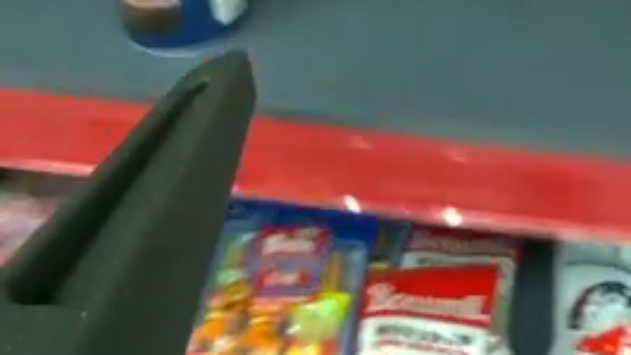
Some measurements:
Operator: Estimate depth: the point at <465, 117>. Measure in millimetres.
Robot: 384 millimetres
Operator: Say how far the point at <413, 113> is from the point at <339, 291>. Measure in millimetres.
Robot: 435 millimetres
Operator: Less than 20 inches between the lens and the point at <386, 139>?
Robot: Yep
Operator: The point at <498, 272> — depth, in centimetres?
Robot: 81.4 centimetres
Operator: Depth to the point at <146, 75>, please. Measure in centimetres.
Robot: 44.2 centimetres
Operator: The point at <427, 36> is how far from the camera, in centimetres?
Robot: 43.1 centimetres
